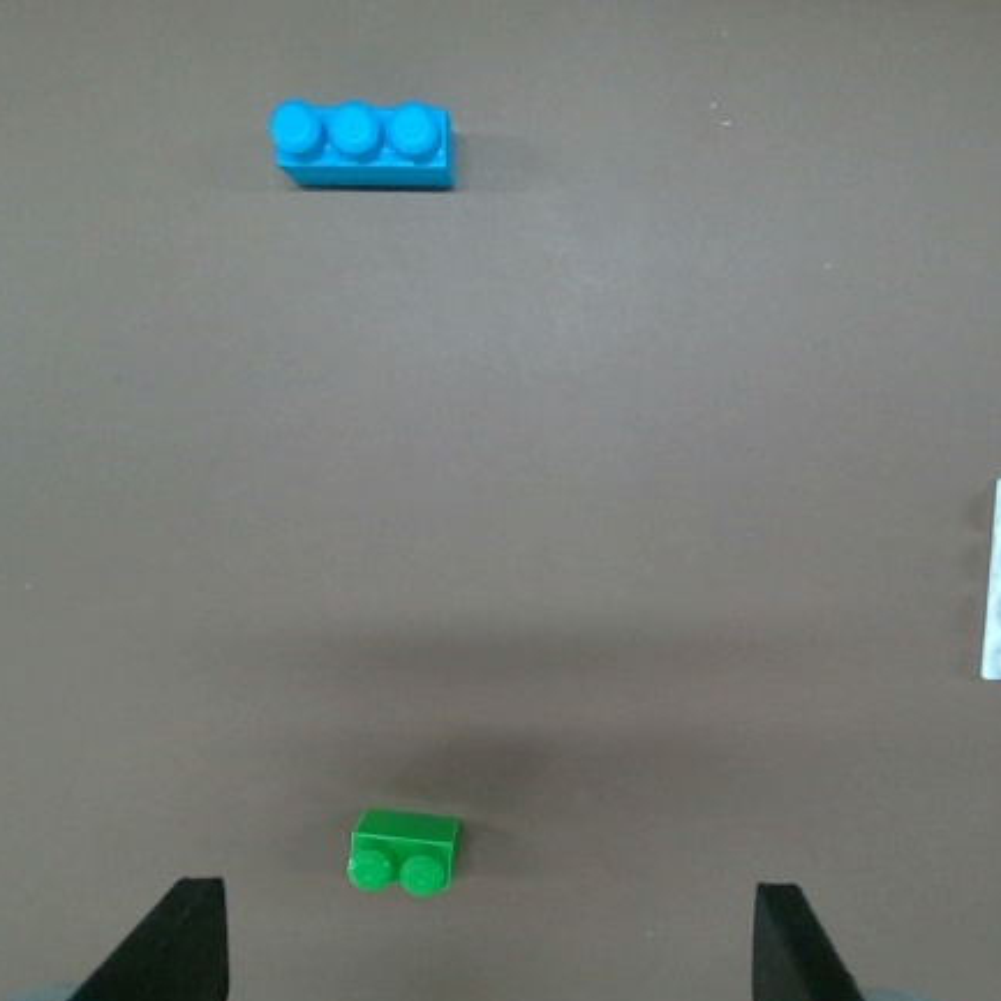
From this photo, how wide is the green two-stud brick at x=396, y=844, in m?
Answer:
roughly 0.061 m
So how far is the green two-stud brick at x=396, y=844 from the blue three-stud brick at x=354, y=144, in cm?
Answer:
roughly 39.9 cm
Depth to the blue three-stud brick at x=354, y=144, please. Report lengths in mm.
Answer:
roughly 475 mm
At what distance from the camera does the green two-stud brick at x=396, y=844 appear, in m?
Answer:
roughly 0.540 m
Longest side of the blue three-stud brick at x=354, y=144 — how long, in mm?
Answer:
roughly 94 mm
